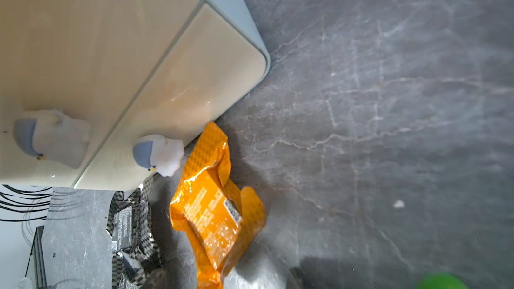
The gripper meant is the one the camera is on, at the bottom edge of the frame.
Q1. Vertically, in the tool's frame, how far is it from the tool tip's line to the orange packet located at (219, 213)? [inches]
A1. Move 0.5 in up.

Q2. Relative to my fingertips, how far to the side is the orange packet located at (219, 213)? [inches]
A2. Something like 0.2 in to the left.

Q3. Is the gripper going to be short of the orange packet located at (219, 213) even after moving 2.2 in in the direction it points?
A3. No

